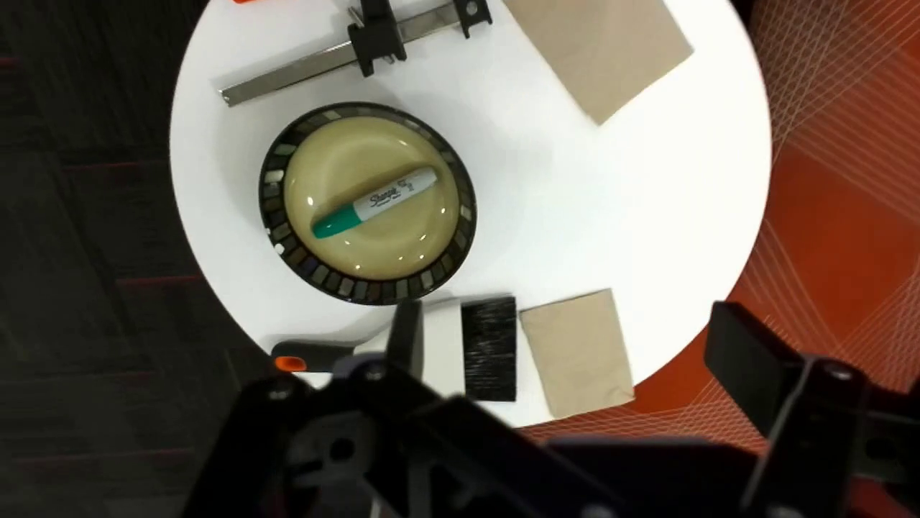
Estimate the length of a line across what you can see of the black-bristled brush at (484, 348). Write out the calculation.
Actual span ≈ 6.2 cm
Endpoints: (463, 348), (515, 348)
Span in the image = 515 − 463 = 52 px
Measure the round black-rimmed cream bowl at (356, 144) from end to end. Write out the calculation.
Actual span ≈ 20.1 cm
Endpoints: (260, 174), (474, 232)
Span in the image = √((474 − 260)² + (232 − 174)²) = 222 px
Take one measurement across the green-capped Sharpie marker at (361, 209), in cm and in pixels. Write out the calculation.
Actual span ≈ 13.5 cm
Endpoints: (314, 233), (435, 173)
Span in the image = √((435 − 314)² + (233 − 173)²) = 135 px
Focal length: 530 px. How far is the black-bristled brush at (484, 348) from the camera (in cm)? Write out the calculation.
Depth = focal length × actual span / span in the image = 530 × 6.2 / 52 = 63.2 cm
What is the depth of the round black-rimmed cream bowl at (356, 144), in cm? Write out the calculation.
Depth = focal length × actual span / span in the image = 530 × 20.1 / 222 = 48.0 cm
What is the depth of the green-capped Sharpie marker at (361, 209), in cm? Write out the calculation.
Depth = focal length × actual span / span in the image = 530 × 13.5 / 135 = 53.0 cm
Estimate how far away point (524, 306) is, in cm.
61.1
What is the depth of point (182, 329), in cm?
149.5
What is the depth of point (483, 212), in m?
0.553
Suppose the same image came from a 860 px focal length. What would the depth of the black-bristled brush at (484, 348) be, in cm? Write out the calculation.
Depth = focal length × actual span / span in the image = 860 × 6.2 / 52 = 102.5 cm
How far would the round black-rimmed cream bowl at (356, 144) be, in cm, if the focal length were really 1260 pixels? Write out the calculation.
Depth = focal length × actual span / span in the image = 1260 × 20.1 / 222 = 114.1 cm
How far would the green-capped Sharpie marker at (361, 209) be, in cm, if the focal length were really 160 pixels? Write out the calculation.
Depth = focal length × actual span / span in the image = 160 × 13.5 / 135 = 16.0 cm
